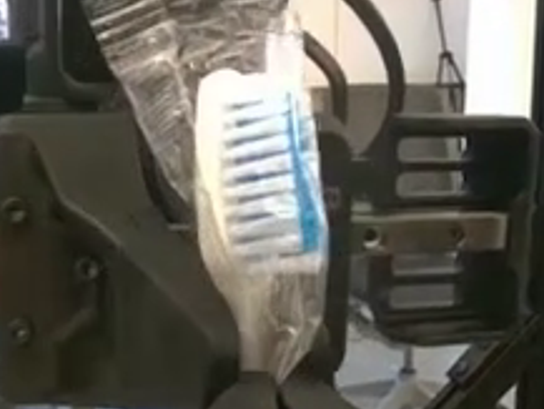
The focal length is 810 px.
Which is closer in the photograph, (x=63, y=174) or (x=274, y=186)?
(x=274, y=186)

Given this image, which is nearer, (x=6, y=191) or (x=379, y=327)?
(x=6, y=191)

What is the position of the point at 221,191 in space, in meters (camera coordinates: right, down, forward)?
(-0.008, -0.002, 0.123)

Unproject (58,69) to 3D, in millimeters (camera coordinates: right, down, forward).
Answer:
(-51, -32, 190)

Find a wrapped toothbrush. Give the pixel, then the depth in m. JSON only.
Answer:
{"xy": [261, 166], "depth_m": 0.123}

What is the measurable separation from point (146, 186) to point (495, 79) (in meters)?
4.421

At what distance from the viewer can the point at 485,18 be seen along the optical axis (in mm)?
4449

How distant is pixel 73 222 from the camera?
0.153 m

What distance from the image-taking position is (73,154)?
0.158 meters

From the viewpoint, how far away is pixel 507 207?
0.210 metres

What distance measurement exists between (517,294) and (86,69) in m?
0.122

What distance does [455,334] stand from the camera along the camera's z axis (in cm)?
21.4

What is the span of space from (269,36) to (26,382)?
3.26 inches

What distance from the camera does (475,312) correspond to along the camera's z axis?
0.698 ft

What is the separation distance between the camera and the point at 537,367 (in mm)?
469

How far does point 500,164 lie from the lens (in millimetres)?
208

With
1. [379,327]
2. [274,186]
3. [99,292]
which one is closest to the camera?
[274,186]

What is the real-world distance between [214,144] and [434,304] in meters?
0.107
